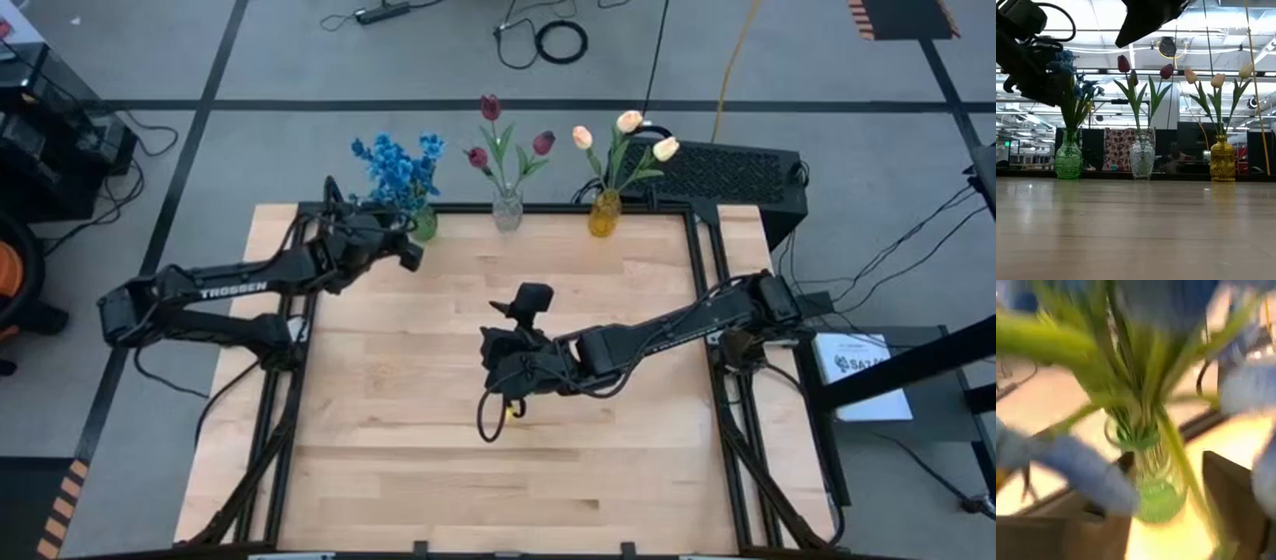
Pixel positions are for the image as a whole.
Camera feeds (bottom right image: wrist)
> Distance, the green vase located at [1155, 491] to the spot at pixel [1153, 383]?
12.9 centimeters.
> Can you see whether the spot at pixel [1170, 521] or the spot at pixel [1014, 496] is farther from the camera?
The spot at pixel [1014, 496].
> Which one is farther, camera-wise: the green vase located at [1155, 491] or the spot at pixel [1235, 439]?
The spot at pixel [1235, 439].
> The spot at pixel [1225, 532] — depth?
8.0 centimeters.
> Compare the spot at pixel [1115, 502] with the spot at pixel [1153, 383]: which one is closer to the camera?
The spot at pixel [1115, 502].
> Is the spot at pixel [1187, 530] less than 10 centimeters away from where the picture was taken? True or false?
False.
> Find the distance between the spot at pixel [1187, 530] and the spot at pixel [1225, 532].
19.8 centimeters.
> need distance the spot at pixel [1235, 439] to the spot at pixel [1170, 521]
14.0 centimeters.
